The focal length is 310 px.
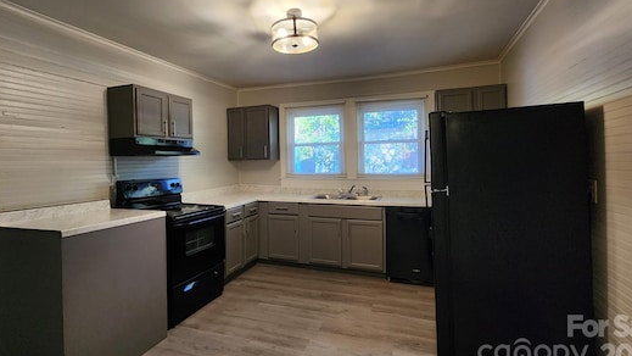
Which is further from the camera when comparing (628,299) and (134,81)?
(134,81)

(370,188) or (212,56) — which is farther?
(370,188)

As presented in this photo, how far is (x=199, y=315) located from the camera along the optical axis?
285 centimetres

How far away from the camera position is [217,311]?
291cm

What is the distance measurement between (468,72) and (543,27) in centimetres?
148

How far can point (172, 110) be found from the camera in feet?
10.2

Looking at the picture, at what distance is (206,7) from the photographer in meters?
2.18

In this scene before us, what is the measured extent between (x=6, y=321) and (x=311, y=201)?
2848 mm

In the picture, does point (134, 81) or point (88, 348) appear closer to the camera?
point (88, 348)

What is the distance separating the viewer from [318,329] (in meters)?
2.63

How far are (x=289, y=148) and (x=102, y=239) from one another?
2984mm

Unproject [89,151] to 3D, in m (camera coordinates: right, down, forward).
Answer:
(-1.98, -0.23, 2.60)

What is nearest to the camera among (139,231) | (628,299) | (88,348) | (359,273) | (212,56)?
(628,299)

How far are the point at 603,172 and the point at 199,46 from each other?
3.22 meters

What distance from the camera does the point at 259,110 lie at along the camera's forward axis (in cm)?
443

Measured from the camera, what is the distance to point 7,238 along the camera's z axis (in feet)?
6.31

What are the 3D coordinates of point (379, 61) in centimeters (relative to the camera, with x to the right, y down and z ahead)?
(73, -136, 359)

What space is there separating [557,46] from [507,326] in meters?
1.88

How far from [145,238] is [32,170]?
0.95m

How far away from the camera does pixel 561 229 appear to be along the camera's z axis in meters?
1.80

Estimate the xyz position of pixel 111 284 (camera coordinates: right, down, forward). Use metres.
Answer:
(-1.39, 0.72, 2.06)

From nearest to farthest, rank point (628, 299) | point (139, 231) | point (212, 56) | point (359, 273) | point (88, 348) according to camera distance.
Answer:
point (628, 299) < point (88, 348) < point (139, 231) < point (212, 56) < point (359, 273)

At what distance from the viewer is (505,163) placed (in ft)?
6.10
